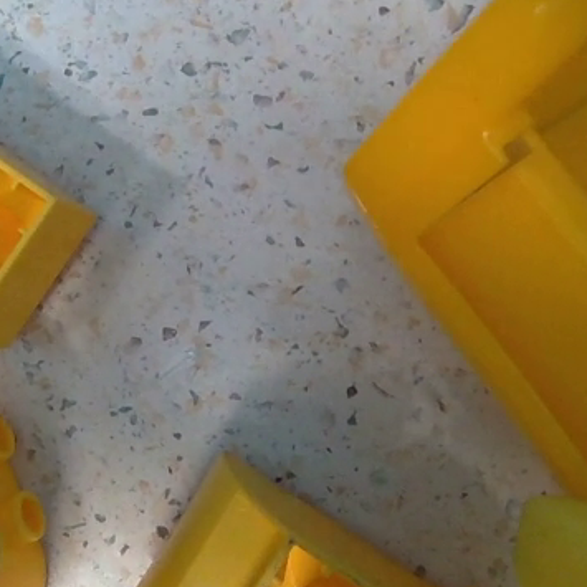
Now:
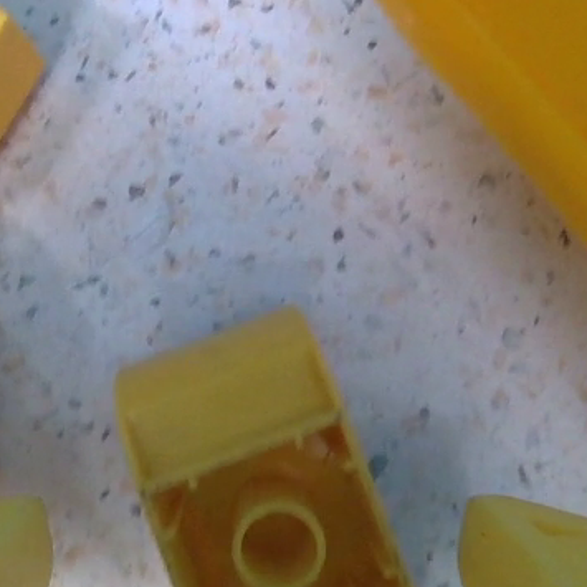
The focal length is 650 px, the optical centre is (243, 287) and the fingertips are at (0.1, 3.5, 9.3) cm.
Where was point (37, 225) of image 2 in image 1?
[80, 355]
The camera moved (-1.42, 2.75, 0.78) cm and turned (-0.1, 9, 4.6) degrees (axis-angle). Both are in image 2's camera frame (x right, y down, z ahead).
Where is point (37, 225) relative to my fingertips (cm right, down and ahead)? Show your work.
Same point in image 1: (80, 355)
Lens distortion: small
Corrected for the turn = (80, 355) rotated by (0.1, -9, -4.6) degrees = (-27, 375)
Shift in y = 375 - 225 = 150 px
Pixels from centre = 375 - 287 = 88 px
Depth = (focal length * move down - pixels from centre * move ahead) / shift = (650 * 2.75 - 88 * 0.78) / 150 = (1787.5 - 68.64) / 150 = 1718.86 / 150 = 11.5 cm
Right of the camera = (x - centre x) * depth / focal length = (37 - 243) * 11.5 / 650 = -3.6 cm
Down from the camera = (y - centre y) * depth / focal length = (225 - 287) * 11.5 / 650 = -1.1 cm
From the fingertips = (right, down, depth) - fingertips = (-3.6, -1.1, 11.5) - (0.1, 3.5, 9.3) = (-3.7, -4.6, 2.2) cm
Between the fingers? no
